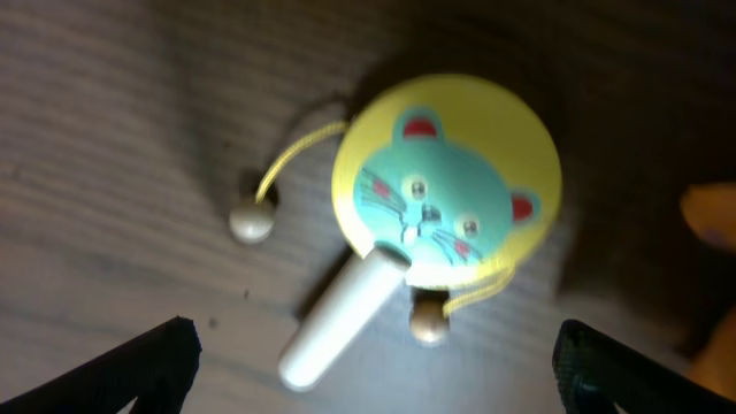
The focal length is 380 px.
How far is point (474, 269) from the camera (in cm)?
9.1
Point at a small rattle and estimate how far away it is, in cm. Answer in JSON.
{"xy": [449, 176], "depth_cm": 8.0}
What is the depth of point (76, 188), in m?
0.11
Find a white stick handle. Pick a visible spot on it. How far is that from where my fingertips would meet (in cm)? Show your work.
Where the fingertips would meet: at (367, 339), depth ~ 9.5 cm
White stick handle: at (369, 280), depth ~ 9.5 cm
Forward = object depth - fingertip depth = 9.5 - 9.5 = 0.0 cm
Right of the fingertips ~ 0.0 cm
Down from the fingertips ~ -1.5 cm
Total distance = sqrt(forward**2 + right**2 + down**2) = sqrt(0.0**2 + 0.0**2 + (-1.5)**2) = 1.5 cm
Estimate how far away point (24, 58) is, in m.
0.09
